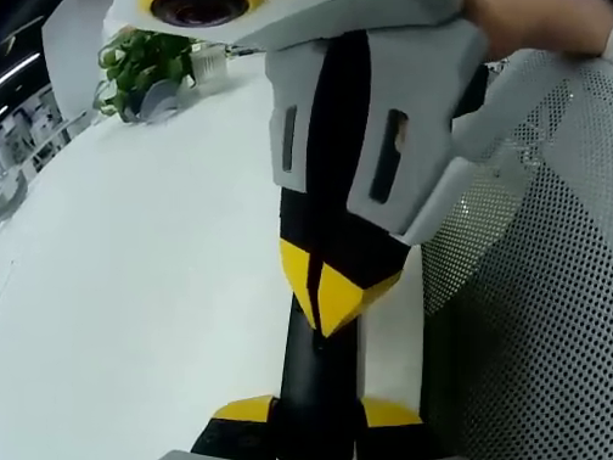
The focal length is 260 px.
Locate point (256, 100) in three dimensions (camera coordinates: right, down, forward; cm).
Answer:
(-9.7, -25.1, 44.3)

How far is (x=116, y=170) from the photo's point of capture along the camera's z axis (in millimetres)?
316

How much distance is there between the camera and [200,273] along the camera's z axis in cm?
17.6

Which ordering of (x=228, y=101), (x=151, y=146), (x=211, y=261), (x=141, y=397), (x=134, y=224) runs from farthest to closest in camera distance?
1. (x=228, y=101)
2. (x=151, y=146)
3. (x=134, y=224)
4. (x=211, y=261)
5. (x=141, y=397)

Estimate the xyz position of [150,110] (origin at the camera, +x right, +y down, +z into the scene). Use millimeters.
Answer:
(-331, -269, 432)

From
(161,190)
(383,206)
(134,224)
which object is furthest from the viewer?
(161,190)

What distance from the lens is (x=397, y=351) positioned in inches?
5.10

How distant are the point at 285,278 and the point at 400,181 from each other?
11.9 cm

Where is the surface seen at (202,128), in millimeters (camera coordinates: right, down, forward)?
(-166, -168, 368)

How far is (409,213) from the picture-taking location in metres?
0.07

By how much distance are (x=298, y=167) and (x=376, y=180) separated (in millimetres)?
39

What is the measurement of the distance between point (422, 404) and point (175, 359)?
0.15 metres

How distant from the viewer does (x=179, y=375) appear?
0.408ft

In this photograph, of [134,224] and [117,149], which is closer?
[134,224]

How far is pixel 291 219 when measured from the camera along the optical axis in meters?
0.12

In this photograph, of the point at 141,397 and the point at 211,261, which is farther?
the point at 211,261

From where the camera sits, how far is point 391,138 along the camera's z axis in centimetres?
6.8

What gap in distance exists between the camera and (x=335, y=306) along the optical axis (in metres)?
0.10

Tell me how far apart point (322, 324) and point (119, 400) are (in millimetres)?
149

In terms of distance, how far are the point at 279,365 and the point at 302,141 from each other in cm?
11.6

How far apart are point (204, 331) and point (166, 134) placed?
0.38 meters

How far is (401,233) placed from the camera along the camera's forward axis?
0.07 metres

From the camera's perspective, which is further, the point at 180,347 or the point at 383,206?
the point at 180,347
